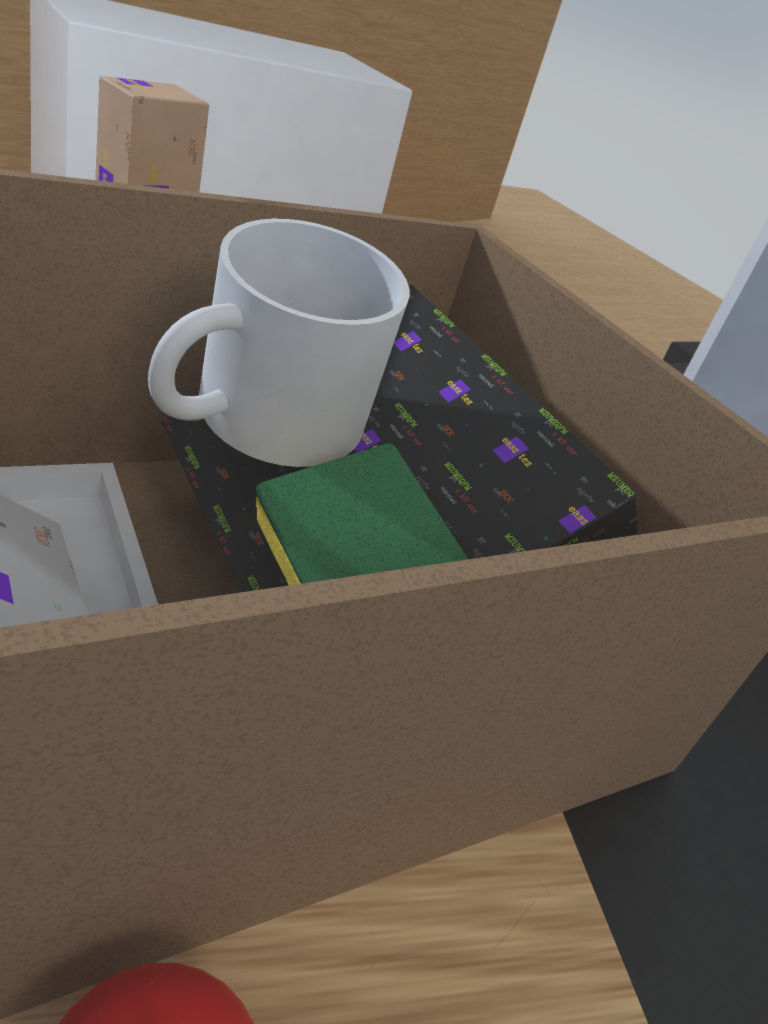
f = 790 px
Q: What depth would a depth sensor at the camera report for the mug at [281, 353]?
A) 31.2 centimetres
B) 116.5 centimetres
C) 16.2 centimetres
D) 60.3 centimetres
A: A) 31.2 centimetres
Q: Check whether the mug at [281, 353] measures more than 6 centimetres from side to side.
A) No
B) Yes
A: B) Yes
